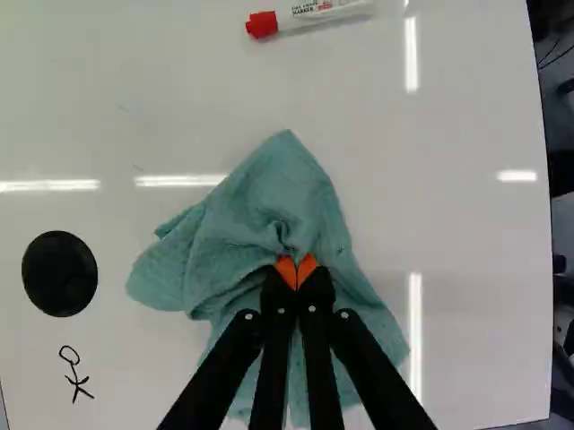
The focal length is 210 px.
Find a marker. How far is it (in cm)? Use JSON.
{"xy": [314, 17], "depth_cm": 19.7}
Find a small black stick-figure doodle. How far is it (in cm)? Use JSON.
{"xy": [75, 375], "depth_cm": 22.0}
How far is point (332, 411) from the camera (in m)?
0.080
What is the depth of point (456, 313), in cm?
21.1
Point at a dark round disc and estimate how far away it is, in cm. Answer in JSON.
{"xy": [59, 272], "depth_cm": 21.7}
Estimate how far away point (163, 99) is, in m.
0.213
